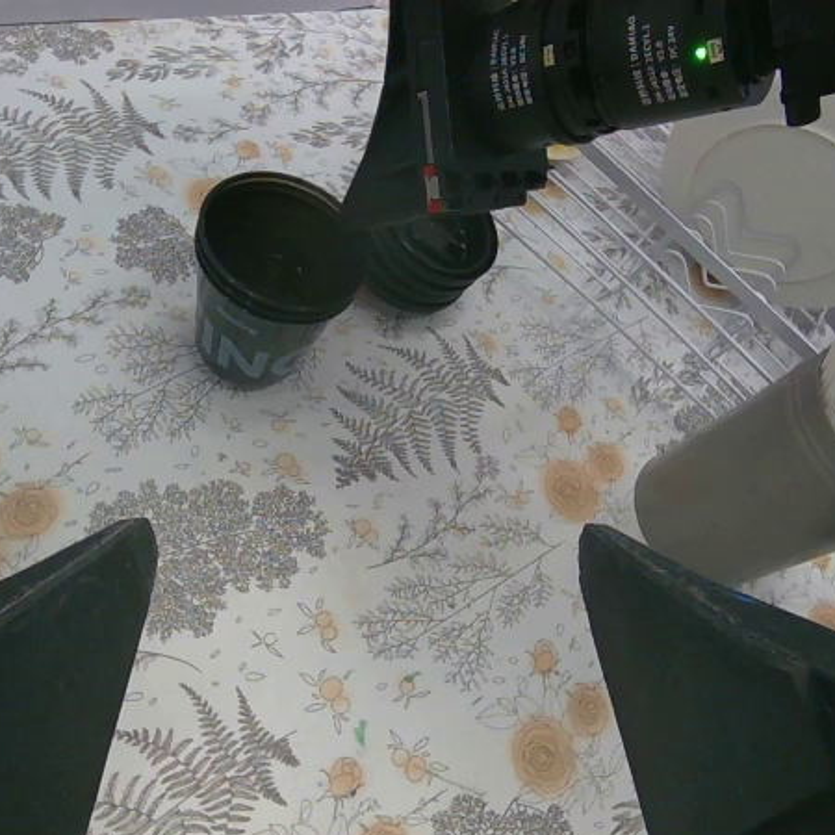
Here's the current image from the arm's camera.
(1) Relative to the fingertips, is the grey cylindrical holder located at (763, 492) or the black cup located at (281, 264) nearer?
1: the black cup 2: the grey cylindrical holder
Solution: 1
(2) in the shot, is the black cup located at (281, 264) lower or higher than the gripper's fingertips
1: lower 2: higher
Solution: 2
